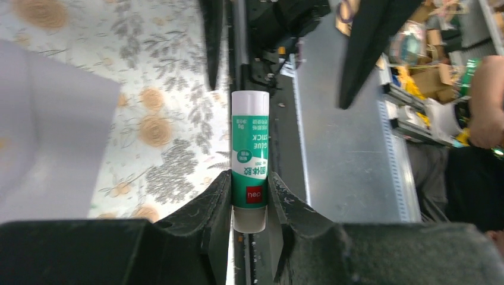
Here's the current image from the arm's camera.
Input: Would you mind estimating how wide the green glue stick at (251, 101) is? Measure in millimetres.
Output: Around 19 mm across.
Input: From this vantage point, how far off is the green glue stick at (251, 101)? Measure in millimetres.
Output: It's roughly 127 mm from the lens.
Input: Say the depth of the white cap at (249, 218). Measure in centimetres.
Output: It's 13.1 cm away.
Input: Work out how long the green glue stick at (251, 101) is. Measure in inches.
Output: Roughly 2.9 in.
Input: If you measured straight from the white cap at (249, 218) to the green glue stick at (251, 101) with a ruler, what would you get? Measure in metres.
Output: 0.059 m or so.
